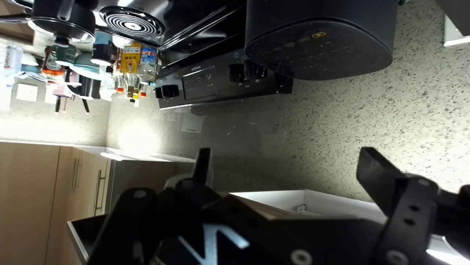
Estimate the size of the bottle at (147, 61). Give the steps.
Physical span ≈ 16.8 cm
Opposite edges: (145, 83), (149, 46)
Span in pixels = √((149 - 145)² + (83 - 46)²) = 37 px
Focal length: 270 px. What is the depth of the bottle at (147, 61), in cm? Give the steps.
Depth = focal length × physical span / span in pixels = 270 × 16.8 / 37 = 122.6 cm
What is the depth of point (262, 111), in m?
0.88
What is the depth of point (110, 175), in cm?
106.9
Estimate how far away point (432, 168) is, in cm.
50.4
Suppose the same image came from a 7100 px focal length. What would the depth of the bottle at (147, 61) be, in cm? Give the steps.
Depth = focal length × physical span / span in pixels = 7100 × 16.8 / 37 = 3223.8 cm
